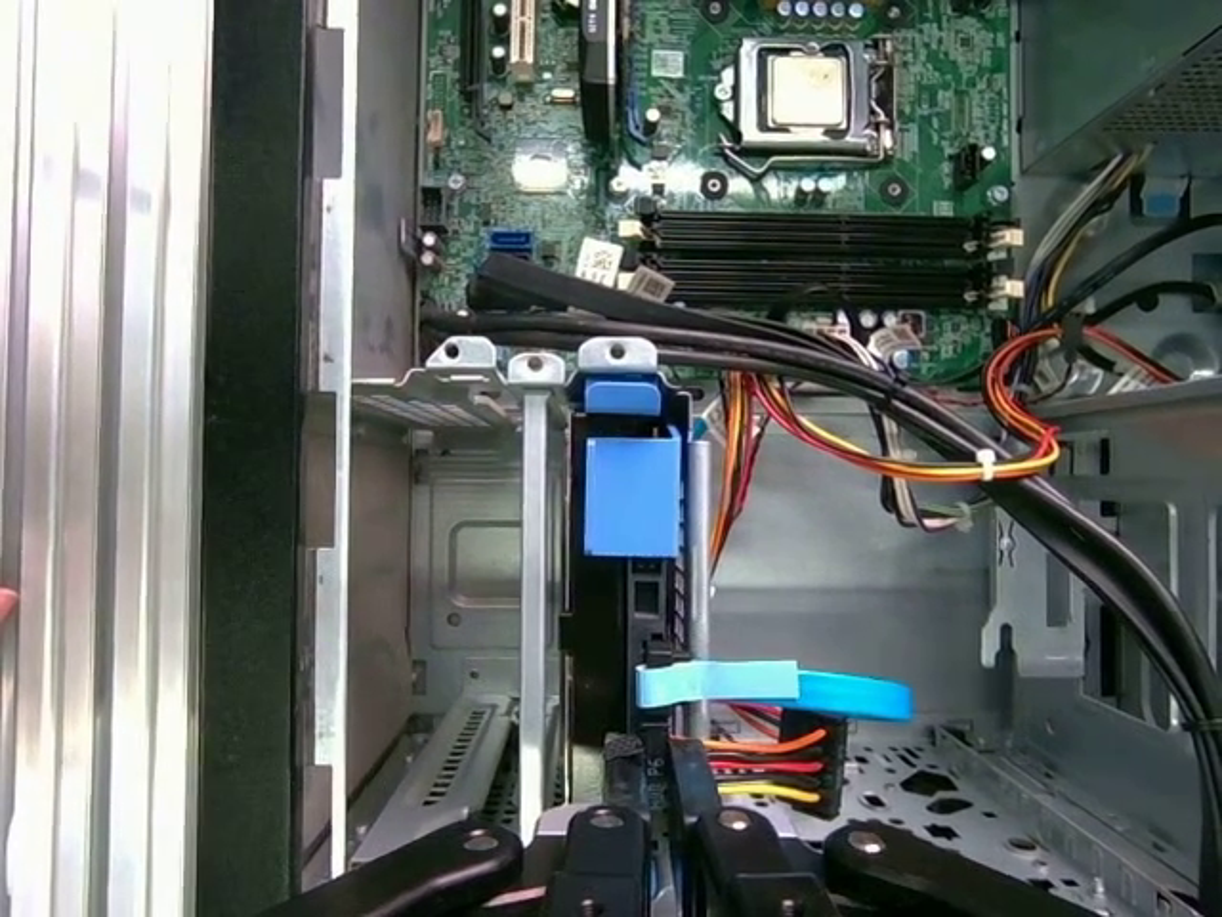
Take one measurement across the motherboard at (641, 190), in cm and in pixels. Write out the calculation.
Actual size ≈ 24.1 cm
Edge pixels: (422, 190), (1009, 190)
Apparent size = 1009 − 422 = 587 px
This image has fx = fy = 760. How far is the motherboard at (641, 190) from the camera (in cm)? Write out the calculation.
Depth = focal length × actual size ÷ apparent size = 760 × 24.1 ÷ 587 = 31.2 cm
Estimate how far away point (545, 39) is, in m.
0.308
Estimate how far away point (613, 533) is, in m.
0.164
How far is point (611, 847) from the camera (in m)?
0.104
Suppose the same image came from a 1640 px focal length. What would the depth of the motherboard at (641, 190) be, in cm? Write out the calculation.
Depth = focal length × actual size ÷ apparent size = 1640 × 24.1 ÷ 587 = 67.3 cm
